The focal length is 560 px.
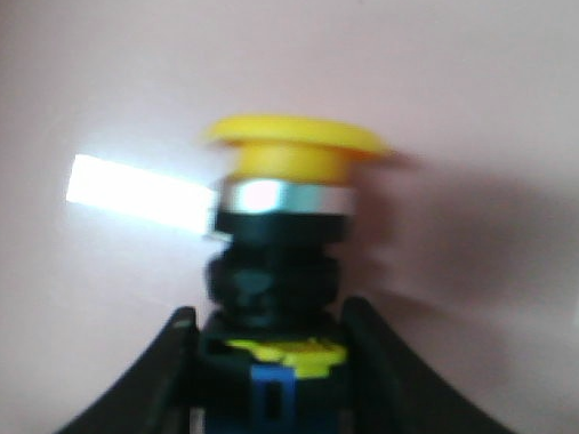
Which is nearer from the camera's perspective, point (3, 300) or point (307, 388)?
point (307, 388)

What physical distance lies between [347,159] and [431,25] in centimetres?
5.2

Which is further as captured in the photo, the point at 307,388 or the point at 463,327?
the point at 463,327

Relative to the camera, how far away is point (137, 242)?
14.0 centimetres

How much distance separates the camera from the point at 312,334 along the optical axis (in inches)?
4.06

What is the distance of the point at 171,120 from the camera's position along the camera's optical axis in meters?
0.140

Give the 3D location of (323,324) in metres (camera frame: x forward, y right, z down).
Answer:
(0.108, 0.006, 0.020)

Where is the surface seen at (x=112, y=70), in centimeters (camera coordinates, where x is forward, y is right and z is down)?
(14.0, -4.5, -3.7)

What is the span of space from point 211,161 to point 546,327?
0.091m

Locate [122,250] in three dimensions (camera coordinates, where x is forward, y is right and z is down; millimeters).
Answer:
(140, -42, 8)

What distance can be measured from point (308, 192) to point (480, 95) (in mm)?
61

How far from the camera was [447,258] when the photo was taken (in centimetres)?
14.0

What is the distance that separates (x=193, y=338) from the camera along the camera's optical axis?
0.100 m

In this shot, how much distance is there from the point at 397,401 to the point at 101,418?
0.130 ft

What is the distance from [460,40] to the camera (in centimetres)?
14.0

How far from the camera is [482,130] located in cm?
14.0

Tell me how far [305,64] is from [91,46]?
5.4 centimetres

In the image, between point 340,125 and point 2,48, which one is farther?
point 2,48

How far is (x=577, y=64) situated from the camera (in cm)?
14.0

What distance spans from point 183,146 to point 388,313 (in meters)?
0.065

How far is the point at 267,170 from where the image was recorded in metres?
0.105
